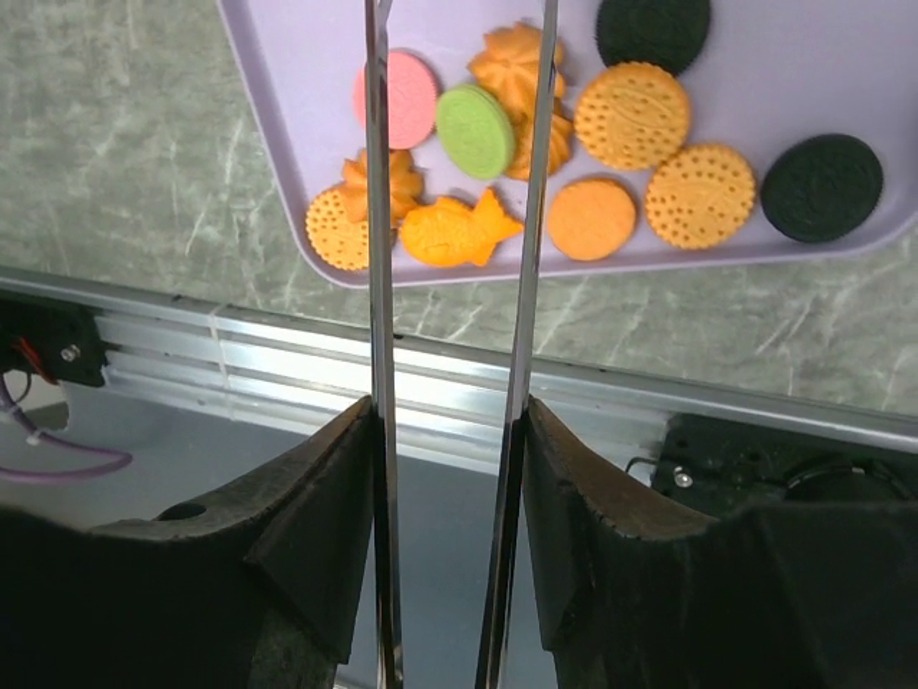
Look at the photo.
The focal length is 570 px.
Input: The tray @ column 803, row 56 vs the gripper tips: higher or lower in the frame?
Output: higher
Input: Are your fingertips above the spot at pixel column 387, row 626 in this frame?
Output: yes
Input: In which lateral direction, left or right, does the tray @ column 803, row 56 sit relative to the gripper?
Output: right
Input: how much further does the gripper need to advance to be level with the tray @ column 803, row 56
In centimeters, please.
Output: 15.7
